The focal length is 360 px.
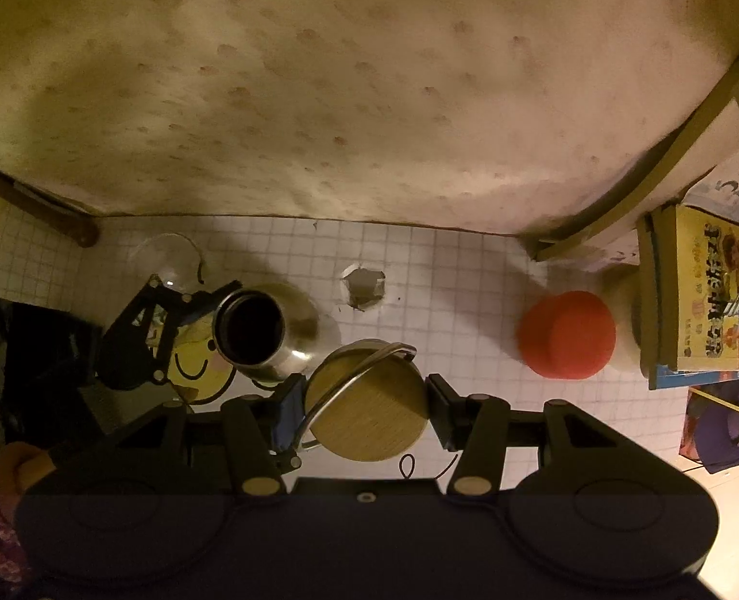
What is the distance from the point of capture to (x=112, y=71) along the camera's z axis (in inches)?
4.88

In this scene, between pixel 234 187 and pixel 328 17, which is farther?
pixel 234 187

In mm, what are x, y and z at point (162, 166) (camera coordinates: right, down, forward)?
(-179, -115, 261)

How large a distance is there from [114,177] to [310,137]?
0.22m

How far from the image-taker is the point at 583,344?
0.27 meters

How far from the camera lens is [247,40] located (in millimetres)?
121

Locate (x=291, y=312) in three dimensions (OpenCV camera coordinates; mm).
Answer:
(-49, 7, 221)

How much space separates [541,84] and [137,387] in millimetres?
291

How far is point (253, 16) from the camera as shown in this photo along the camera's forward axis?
107 millimetres

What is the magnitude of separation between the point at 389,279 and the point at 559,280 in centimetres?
18.6

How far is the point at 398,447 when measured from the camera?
0.431 ft

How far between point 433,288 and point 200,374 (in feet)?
0.88

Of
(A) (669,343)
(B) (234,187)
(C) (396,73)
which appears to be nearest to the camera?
(C) (396,73)

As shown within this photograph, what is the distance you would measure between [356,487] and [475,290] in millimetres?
321

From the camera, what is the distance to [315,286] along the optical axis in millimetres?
370

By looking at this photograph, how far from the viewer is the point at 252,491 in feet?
0.18

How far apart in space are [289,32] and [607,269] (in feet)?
1.22

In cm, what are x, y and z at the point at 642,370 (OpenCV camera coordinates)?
(18.7, 4.8, 19.3)

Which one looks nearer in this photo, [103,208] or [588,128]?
[588,128]

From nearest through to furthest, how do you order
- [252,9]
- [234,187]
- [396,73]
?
[252,9], [396,73], [234,187]

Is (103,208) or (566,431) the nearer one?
(566,431)

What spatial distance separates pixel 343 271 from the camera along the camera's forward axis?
1.214 feet

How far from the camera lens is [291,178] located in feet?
0.92
